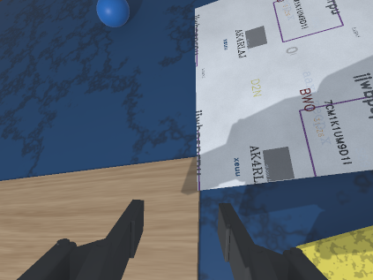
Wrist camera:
**Question:** what depth is the ball at column 113, row 10 at
Give it in m.
**Answer:** It's roughly 0.32 m from the lens.

**Question:** From the camera, how far is the surface at column 280, row 102 in m?
**Answer:** About 0.21 m.

**Question:** Which of the two, the surface at column 166, row 222 or the surface at column 53, row 165, is further from the camera?
**Answer:** The farther one is the surface at column 53, row 165.

**Question:** How far does the surface at column 143, row 57 lie from the point of view of this shot in m?
**Answer:** I'd estimate 0.31 m.

**Question:** Could you check if the surface at column 259, row 27 is closer to the camera than 0.1 m? Answer yes or no.
**Answer:** No

**Question:** Along the viewing direction, how far away is the surface at column 129, row 272 in m?
**Answer:** Estimated at 0.20 m.

